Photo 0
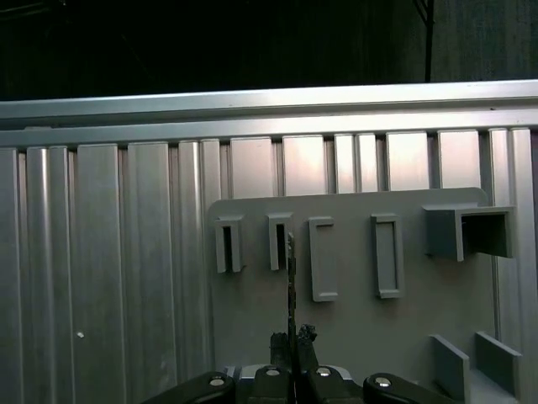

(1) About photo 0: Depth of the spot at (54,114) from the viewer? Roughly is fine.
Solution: ~25 cm.
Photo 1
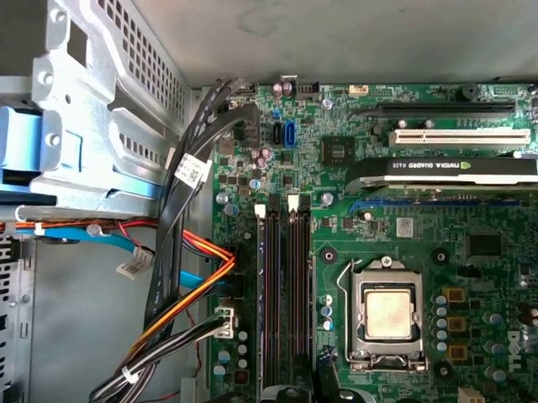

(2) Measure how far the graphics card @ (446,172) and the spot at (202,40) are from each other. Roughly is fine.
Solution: ~15 cm.
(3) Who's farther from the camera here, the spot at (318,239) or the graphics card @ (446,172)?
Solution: The spot at (318,239).
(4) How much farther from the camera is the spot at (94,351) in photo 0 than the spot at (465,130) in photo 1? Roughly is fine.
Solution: 4 cm.
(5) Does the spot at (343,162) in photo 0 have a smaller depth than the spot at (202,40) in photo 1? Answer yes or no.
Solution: No.
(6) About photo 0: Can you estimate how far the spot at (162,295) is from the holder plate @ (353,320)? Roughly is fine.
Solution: ~14 cm.
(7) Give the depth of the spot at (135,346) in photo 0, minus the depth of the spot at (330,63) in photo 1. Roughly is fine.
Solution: 4 cm.
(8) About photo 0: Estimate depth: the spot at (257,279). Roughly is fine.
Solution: ~25 cm.
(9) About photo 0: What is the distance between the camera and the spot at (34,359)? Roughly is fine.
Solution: ~25 cm.
